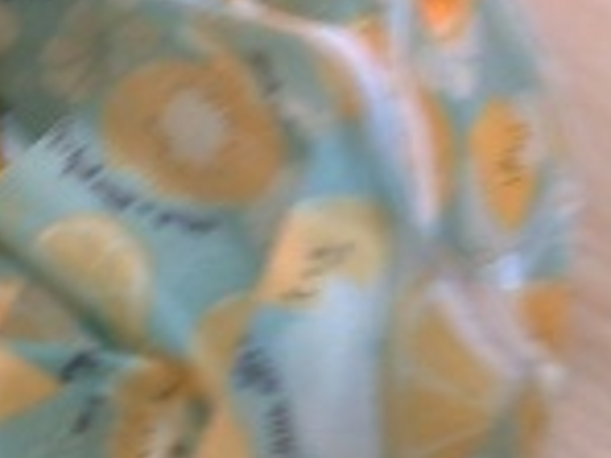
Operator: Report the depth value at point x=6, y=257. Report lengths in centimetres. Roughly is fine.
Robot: Roughly 21 cm.
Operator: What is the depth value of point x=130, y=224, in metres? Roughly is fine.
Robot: Roughly 0.21 m.
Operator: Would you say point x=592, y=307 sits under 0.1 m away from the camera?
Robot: No.
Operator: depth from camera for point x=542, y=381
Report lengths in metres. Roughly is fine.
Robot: Roughly 0.20 m.
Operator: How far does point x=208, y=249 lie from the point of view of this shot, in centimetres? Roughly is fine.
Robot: Roughly 20 cm.
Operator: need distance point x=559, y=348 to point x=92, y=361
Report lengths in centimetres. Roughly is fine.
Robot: Roughly 10 cm.
